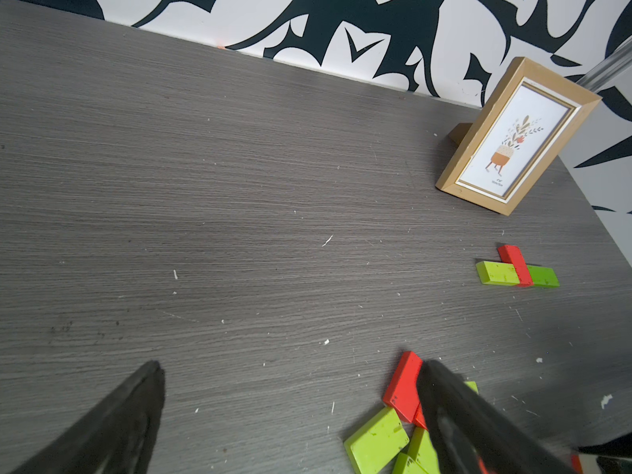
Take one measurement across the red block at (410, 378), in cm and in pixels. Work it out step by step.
Real size ≈ 6.0 cm
Edge pixels: (396, 412), (420, 358)
Size in pixels = √((420 − 396)² + (412 − 358)²) = 59 px
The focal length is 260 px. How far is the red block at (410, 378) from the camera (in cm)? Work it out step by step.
Distance = focal length × real size / size in pixels = 260 × 6.0 / 59 = 26.4 cm
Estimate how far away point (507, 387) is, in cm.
33.1
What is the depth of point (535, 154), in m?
0.426
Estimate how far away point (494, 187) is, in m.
0.449
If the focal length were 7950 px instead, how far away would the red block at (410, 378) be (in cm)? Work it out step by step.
Distance = focal length × real size / size in pixels = 7950 × 6.0 / 59 = 808.5 cm
